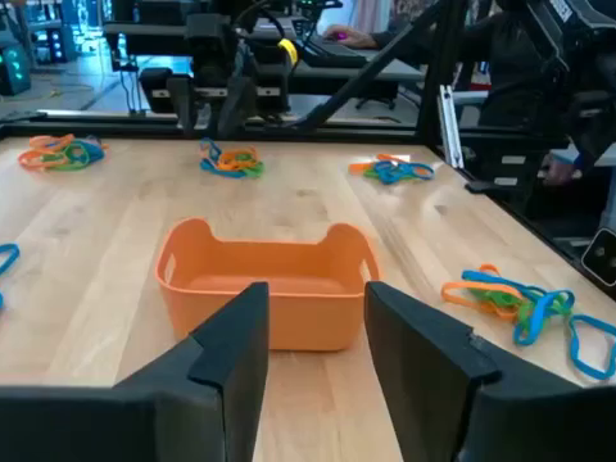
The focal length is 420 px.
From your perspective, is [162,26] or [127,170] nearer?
[127,170]

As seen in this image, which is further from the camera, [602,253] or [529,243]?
[529,243]

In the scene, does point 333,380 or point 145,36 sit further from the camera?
point 145,36

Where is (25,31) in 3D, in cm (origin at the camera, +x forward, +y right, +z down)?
(424.4, -304.5, -215.0)

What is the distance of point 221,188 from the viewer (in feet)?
1.768

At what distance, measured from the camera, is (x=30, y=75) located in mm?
4223

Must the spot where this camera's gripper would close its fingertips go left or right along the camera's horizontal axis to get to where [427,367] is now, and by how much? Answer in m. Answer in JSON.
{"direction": "right", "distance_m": 0.018}

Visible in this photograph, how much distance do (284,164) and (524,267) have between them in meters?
0.349

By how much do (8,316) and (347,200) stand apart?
1.238ft

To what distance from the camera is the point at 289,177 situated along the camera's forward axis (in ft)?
1.929

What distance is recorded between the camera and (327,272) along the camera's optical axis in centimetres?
36.6

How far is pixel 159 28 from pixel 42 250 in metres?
0.776

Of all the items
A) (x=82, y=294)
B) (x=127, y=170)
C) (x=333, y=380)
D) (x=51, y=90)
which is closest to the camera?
(x=333, y=380)

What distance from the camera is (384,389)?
9.3 cm

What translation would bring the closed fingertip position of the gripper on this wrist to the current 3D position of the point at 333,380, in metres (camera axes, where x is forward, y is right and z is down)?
(0.169, 0.014, 0.080)

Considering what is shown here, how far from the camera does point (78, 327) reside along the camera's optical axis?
29.7 cm

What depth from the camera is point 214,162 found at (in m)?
0.592

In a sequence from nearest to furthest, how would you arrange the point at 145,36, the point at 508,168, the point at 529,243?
the point at 529,243 → the point at 508,168 → the point at 145,36

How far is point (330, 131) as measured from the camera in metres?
0.741

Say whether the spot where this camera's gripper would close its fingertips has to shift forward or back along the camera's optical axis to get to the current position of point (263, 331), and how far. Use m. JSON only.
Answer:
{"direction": "back", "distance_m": 0.022}

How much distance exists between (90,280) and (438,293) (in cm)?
30.5

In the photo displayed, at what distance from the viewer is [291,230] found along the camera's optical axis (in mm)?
457

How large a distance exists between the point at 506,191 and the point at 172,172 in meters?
0.467

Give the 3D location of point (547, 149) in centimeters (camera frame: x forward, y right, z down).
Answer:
(80.1, 44.3, -15.1)

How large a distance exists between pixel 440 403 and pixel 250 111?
0.499 metres

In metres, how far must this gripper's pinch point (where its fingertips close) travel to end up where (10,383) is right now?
0.248

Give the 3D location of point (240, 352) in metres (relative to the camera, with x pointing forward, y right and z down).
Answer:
(0.067, -0.011, 0.020)
